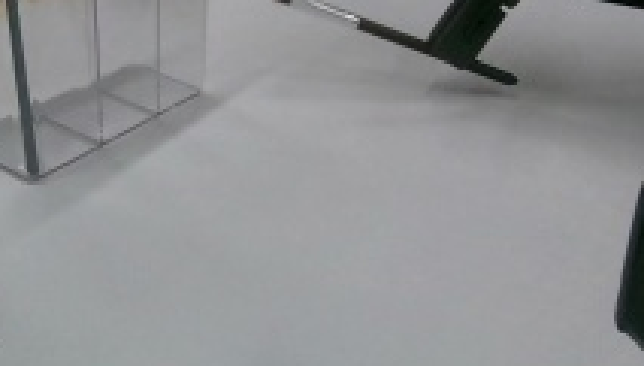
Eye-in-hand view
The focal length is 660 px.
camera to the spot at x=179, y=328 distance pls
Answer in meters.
about 0.218 meters

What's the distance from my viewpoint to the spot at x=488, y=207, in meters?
about 0.309 meters

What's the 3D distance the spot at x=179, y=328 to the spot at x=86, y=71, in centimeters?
about 12.5 centimeters

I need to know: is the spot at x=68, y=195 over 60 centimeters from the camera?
no

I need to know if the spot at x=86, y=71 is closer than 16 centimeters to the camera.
no

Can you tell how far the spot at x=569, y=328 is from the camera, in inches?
about 9.8 inches

